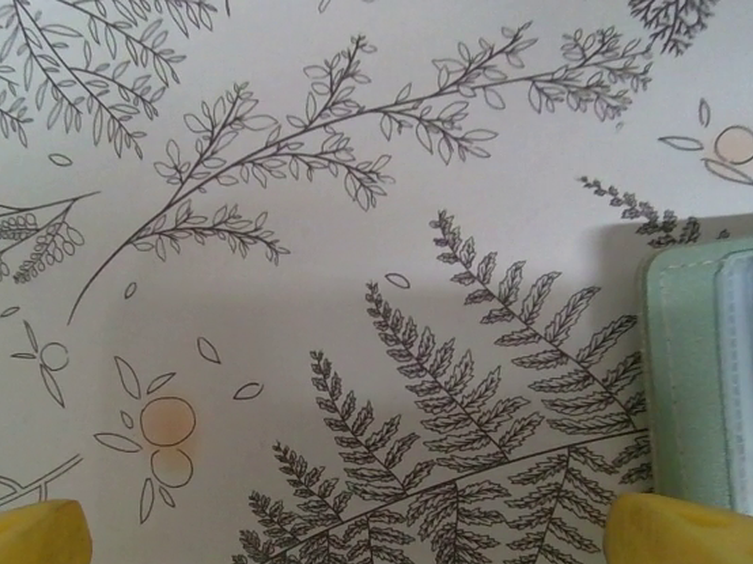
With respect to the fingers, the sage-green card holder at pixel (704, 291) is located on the right.
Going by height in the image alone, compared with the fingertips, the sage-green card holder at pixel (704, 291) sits higher.
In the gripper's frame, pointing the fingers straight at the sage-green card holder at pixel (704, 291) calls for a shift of 2.6 in right and 1.4 in up.
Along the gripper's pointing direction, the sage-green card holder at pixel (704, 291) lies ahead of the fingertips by 0.8 in.
